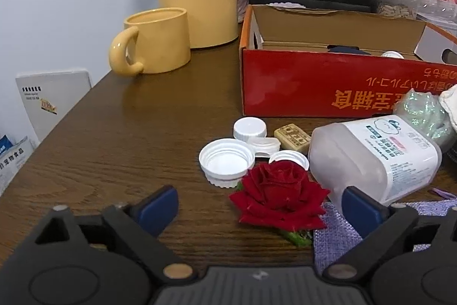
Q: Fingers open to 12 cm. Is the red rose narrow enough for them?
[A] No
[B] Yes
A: B
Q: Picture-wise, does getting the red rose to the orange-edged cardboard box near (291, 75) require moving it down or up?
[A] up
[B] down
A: A
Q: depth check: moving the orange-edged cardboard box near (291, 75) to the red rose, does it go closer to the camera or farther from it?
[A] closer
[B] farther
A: A
